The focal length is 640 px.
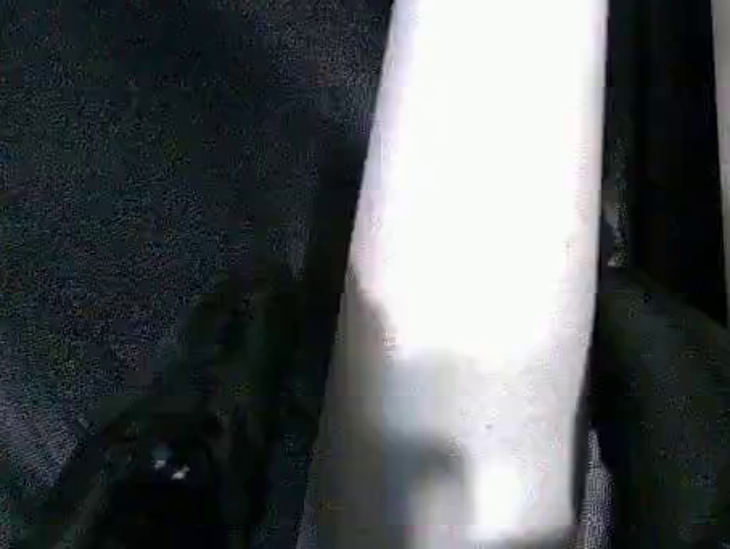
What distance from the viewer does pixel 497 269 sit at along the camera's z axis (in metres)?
0.088

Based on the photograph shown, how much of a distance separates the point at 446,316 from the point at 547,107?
0.036 metres

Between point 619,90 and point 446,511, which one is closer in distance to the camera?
point 446,511

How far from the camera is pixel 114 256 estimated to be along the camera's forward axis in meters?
0.129

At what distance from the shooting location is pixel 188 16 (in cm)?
13.5

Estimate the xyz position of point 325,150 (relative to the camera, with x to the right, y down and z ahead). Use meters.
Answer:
(-0.008, -0.025, 0.128)

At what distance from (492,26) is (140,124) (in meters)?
0.077

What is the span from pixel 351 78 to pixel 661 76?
61 mm

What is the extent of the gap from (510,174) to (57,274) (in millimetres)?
93

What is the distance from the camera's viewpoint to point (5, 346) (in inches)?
5.07

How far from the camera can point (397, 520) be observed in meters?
0.082

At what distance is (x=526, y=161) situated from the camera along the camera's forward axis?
0.300 feet

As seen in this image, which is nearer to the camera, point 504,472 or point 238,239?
point 504,472

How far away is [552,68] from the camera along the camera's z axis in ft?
0.311

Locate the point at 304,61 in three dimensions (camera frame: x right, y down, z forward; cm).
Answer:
(-1.3, -4.5, 13.1)

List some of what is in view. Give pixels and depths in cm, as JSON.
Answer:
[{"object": "white leg", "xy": [488, 177], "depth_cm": 9.0}]

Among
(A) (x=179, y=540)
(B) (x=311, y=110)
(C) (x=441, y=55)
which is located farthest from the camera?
(B) (x=311, y=110)

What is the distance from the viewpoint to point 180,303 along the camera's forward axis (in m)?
0.127
